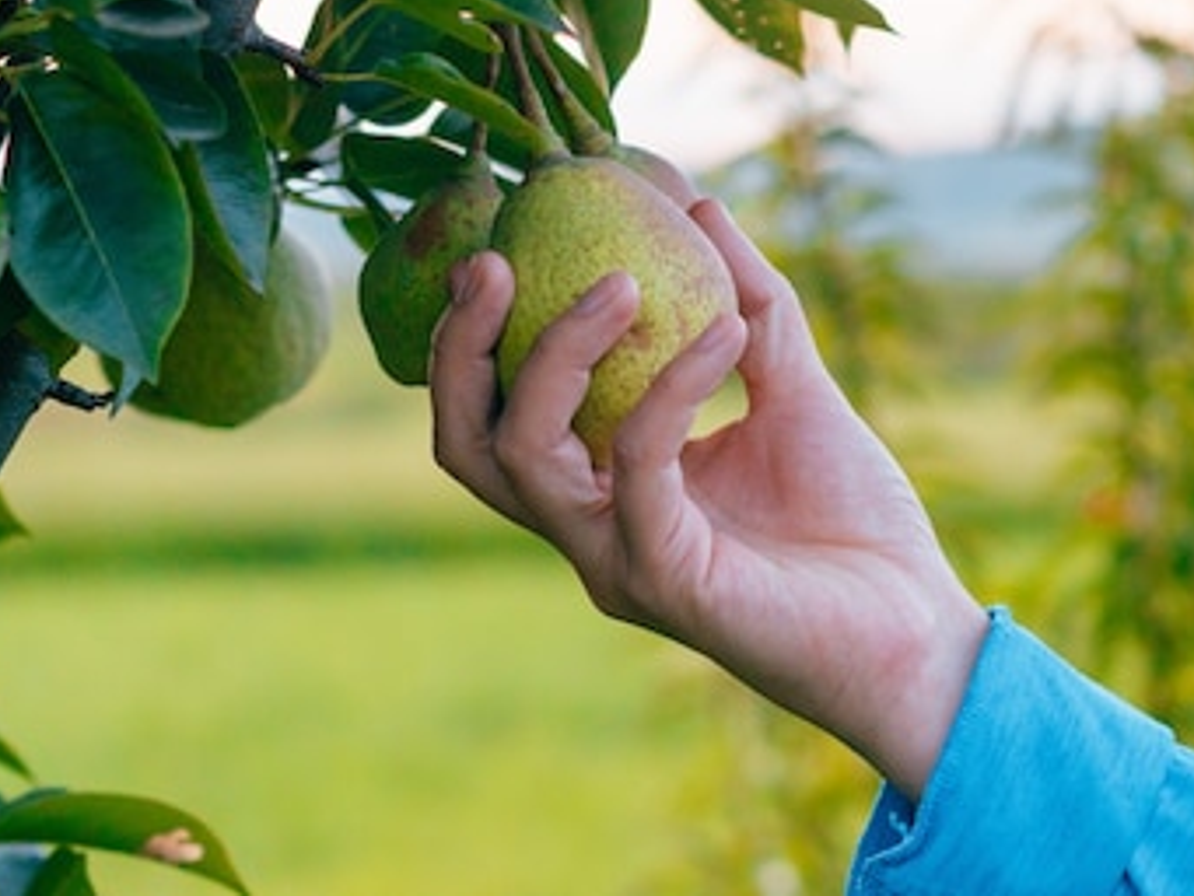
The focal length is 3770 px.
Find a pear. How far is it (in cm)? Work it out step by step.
Position in the image: (589, 250)
Edge pixels: (565, 155), (642, 397)
Apparent size = √((642 - 565)² + (397 - 155)²) = 254 px
True size ≈ 7.8 cm
Distance = focal length · true size / apparent size = 3770 · 7.8 / 254 = 115.8 cm
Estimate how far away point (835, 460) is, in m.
1.356
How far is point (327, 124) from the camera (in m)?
1.263
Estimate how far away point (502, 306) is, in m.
1.138
